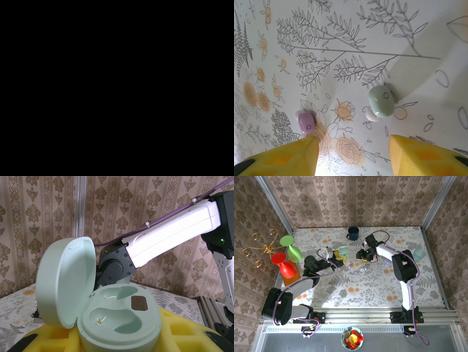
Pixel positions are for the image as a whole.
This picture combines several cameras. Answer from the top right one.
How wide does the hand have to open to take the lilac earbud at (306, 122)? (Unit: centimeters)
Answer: 1.5 cm
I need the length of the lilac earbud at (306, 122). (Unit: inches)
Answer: 1.0 in
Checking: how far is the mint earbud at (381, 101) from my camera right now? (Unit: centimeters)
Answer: 9.2 cm
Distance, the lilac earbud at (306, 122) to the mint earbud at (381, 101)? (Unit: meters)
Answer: 0.084 m
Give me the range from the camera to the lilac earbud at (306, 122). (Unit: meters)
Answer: 0.139 m
